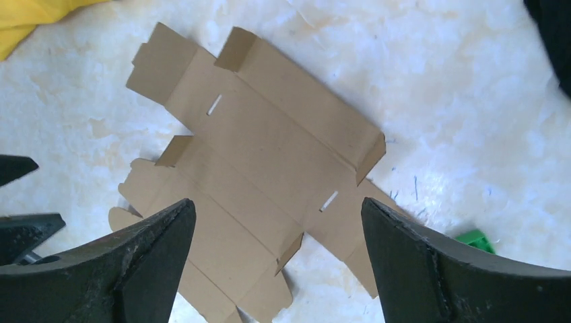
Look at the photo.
With respect to the fingers, the black garment at (548, 17) is located on the right.
Along the tool axis, the black garment at (548, 17) sits beyond the tool tip by 0.17 m.
